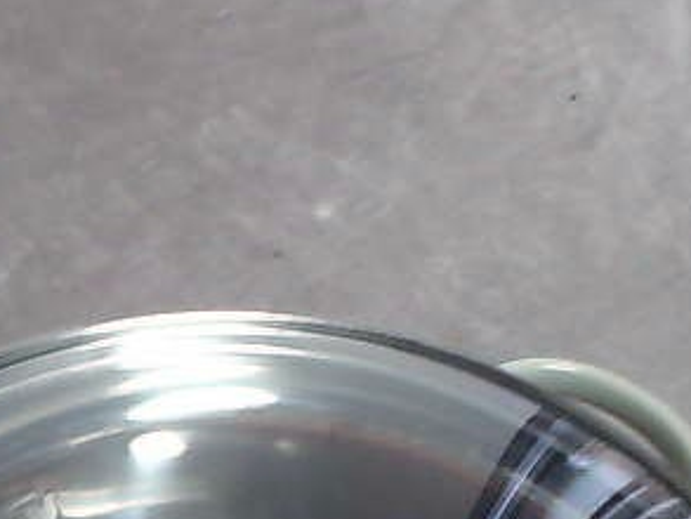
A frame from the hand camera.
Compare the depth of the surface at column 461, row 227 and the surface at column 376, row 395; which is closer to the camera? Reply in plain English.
The surface at column 376, row 395, I think.
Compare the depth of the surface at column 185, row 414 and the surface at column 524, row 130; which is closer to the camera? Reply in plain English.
The surface at column 185, row 414, I think.
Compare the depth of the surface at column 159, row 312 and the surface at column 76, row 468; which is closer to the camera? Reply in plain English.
The surface at column 76, row 468, I think.
